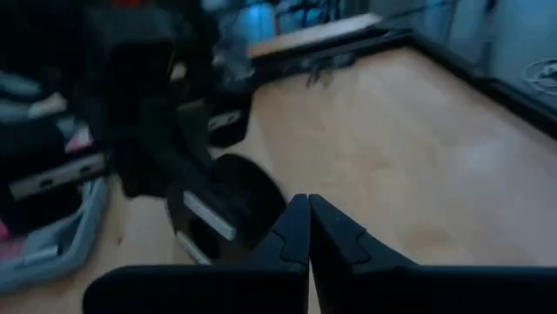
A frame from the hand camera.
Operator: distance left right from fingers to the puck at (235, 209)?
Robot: 3.2 cm left
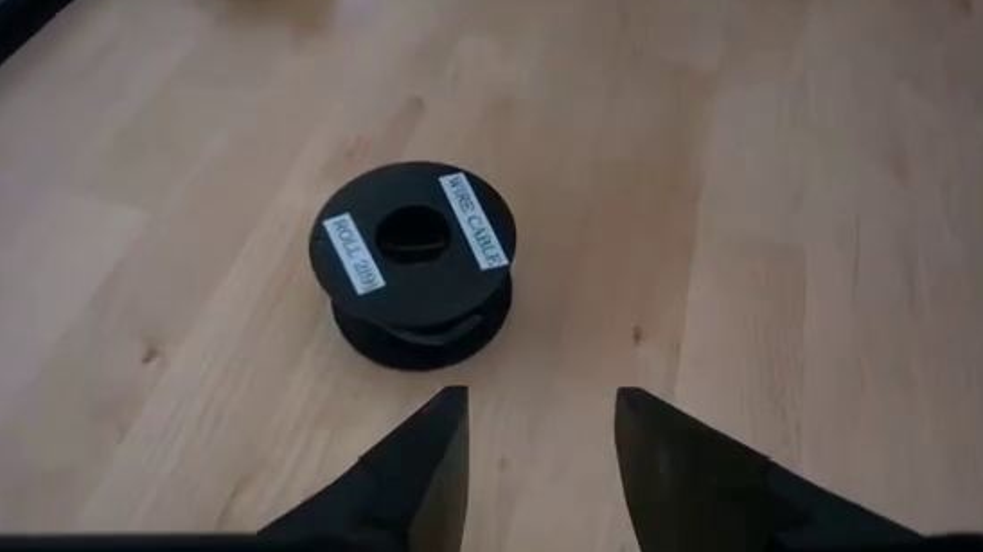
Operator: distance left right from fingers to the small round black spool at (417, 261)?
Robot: 3.4 cm left
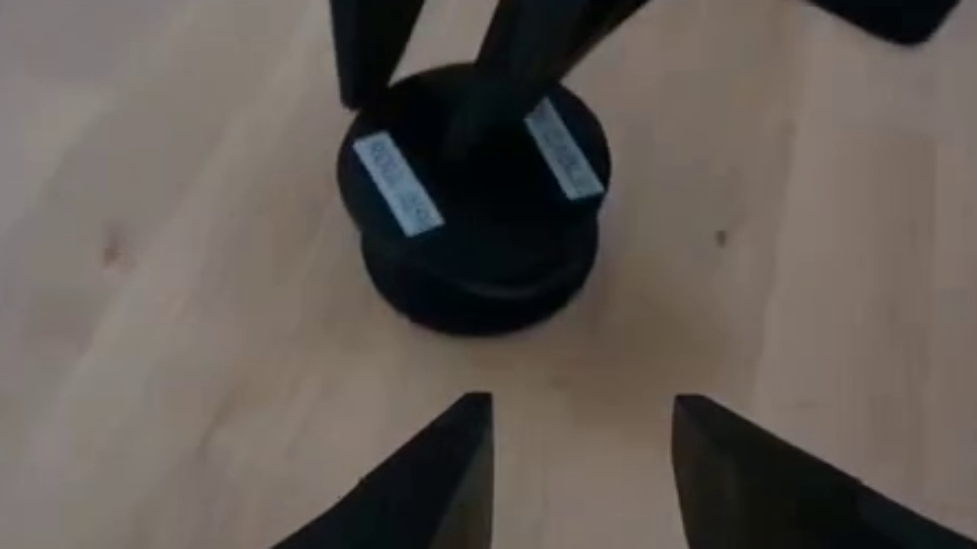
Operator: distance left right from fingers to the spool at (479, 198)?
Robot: 2.0 cm left
